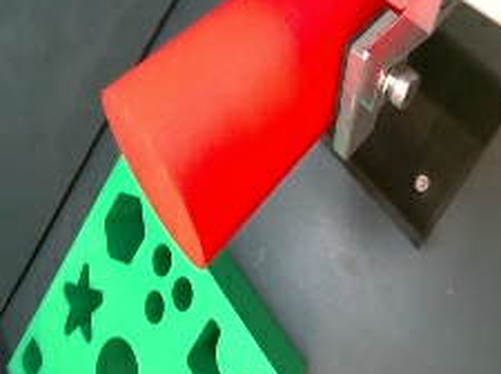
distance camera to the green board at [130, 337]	0.317 m.
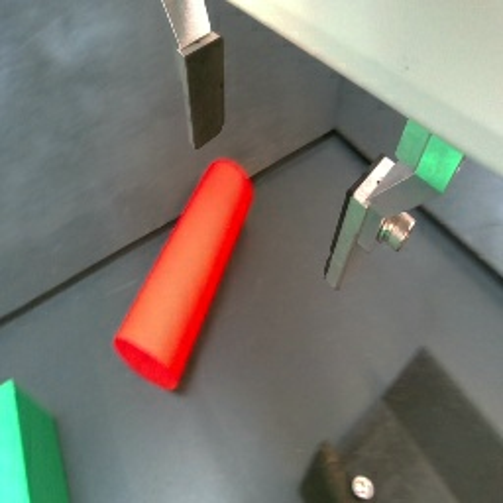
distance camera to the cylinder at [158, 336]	0.203 m.
